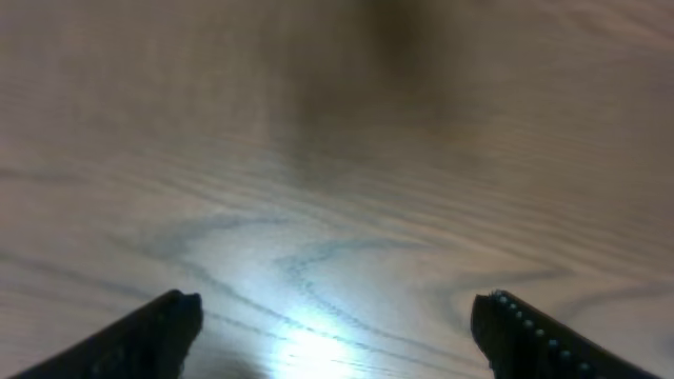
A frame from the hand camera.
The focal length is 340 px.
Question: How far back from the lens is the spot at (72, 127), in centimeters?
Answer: 23.6 cm

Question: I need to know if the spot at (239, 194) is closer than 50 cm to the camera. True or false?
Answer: true

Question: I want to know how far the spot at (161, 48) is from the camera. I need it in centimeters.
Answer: 23.8 cm

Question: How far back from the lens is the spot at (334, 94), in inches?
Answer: 9.7 in

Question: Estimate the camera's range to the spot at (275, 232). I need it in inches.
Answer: 9.7 in

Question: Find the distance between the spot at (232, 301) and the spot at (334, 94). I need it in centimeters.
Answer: 16.7 cm

